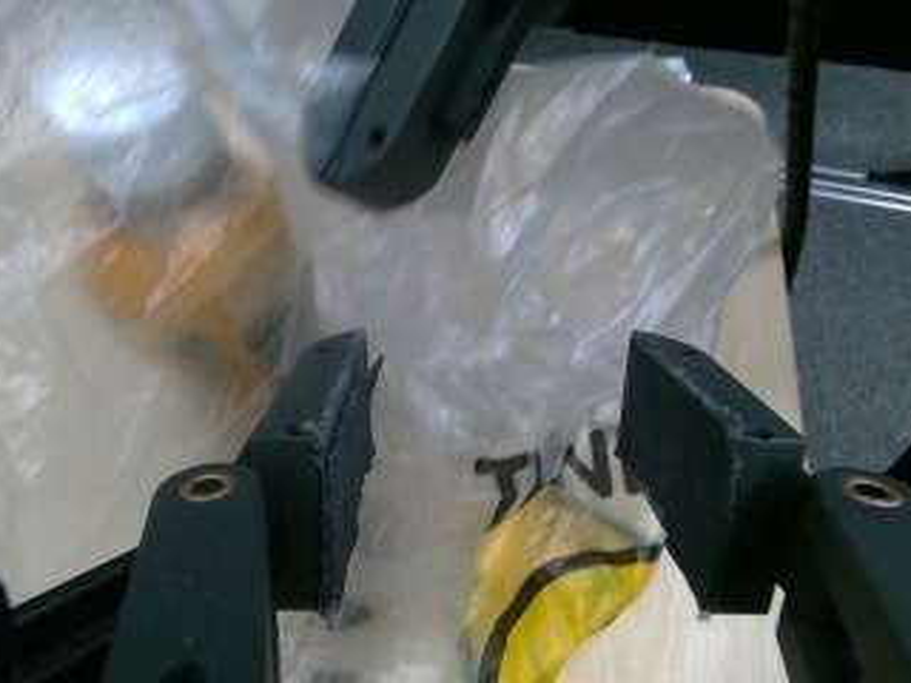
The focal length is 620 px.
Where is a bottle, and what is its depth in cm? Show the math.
Pixel: (189, 263)
Edges: (123, 42), (223, 371)
Span in the image = sqrt((223 - 123)^2 + (371 - 42)^2) = 344 px
True span: about 8.3 cm
Depth = focal length * true span / span in the image = 620 * 8.3 / 344 = 15.0 cm
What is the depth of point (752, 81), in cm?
143.7
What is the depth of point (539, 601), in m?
0.202
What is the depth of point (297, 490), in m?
0.073
